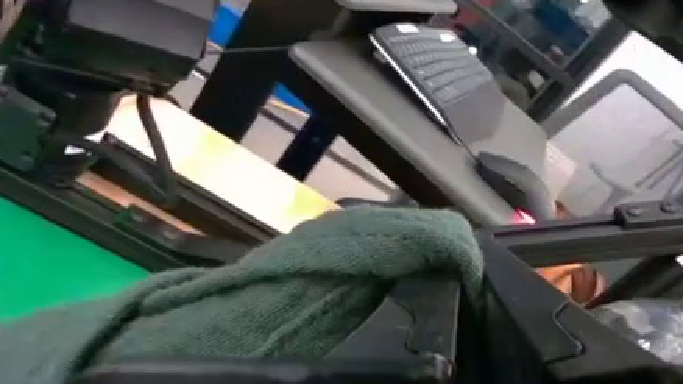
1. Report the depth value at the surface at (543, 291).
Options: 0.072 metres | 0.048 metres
0.072 metres
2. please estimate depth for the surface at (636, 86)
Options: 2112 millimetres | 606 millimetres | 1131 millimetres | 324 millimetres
1131 millimetres
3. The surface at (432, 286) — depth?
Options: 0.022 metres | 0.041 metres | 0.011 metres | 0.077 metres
0.077 metres
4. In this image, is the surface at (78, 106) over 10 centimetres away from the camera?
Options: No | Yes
Yes
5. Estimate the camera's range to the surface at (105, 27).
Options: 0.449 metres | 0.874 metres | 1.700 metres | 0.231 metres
0.231 metres
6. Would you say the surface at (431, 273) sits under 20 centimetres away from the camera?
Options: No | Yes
Yes
